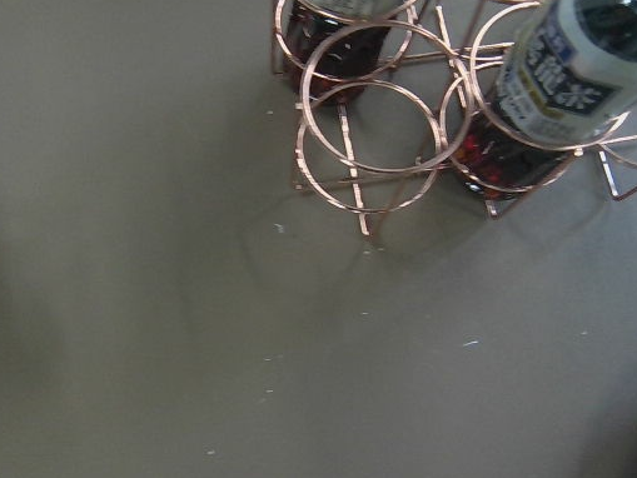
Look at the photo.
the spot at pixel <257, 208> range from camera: 39.2 cm
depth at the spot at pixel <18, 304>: 36.1 cm
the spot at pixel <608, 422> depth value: 36.9 cm
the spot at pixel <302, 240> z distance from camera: 38.7 cm
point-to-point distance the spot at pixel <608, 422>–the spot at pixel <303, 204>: 24.0 cm
